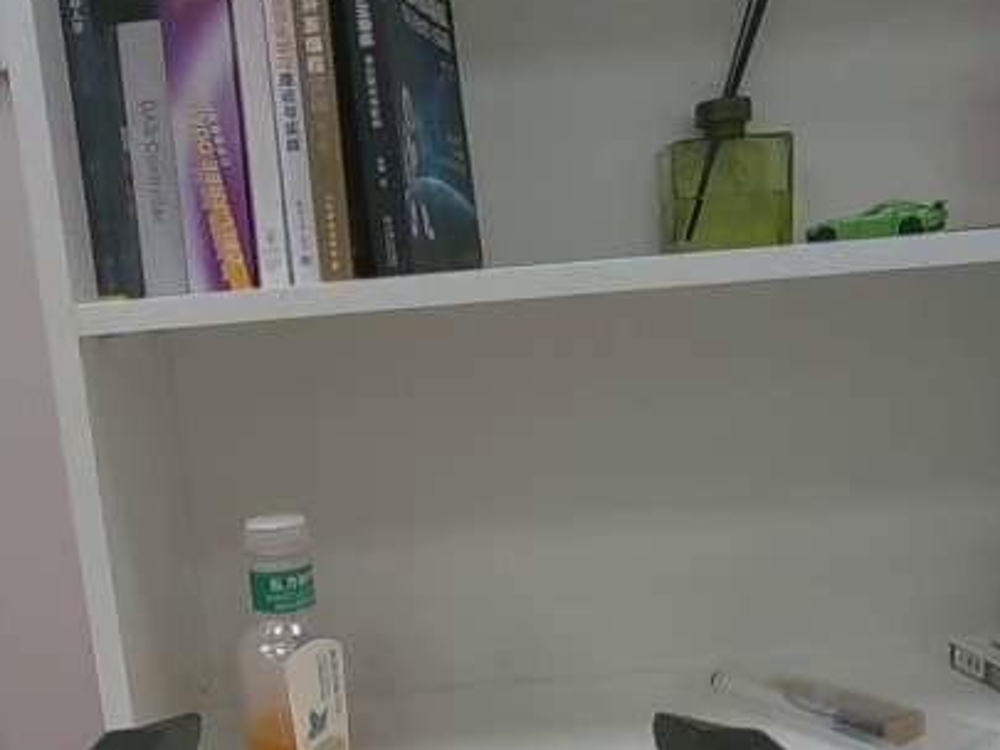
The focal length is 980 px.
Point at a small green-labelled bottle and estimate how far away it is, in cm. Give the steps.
Location: (746, 210)
Endpoints: (660, 176), (793, 171)
Size in the image = √((793 - 660)² + (176 - 171)²) = 133 px
Actual size ≈ 9.8 cm
Distance = focal length · actual size / size in the image = 980 · 9.8 / 133 = 72.2 cm
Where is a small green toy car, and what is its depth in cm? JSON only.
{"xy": [900, 218], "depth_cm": 58.7}
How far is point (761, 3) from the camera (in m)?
0.721
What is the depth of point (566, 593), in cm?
83.4
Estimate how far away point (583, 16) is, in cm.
74.1
